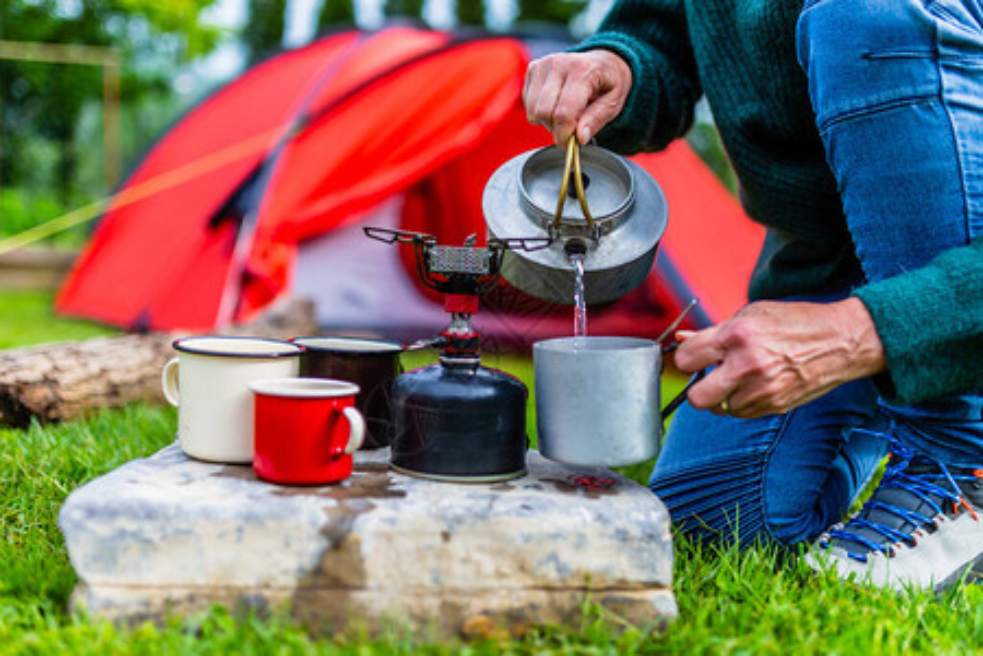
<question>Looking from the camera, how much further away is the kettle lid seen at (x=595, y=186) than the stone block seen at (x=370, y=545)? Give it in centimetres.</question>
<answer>18.6 centimetres</answer>
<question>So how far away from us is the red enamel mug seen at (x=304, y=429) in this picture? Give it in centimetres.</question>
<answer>102.1 centimetres</answer>
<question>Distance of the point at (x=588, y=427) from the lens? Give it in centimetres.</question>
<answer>103.3 centimetres</answer>
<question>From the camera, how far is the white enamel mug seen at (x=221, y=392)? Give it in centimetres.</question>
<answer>107.8 centimetres</answer>
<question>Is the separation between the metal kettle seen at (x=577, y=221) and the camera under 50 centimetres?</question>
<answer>no</answer>
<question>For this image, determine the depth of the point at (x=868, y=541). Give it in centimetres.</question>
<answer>116.1 centimetres</answer>
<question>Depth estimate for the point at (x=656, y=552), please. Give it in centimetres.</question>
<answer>101.0 centimetres</answer>
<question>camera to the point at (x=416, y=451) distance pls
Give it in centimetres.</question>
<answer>106.6 centimetres</answer>
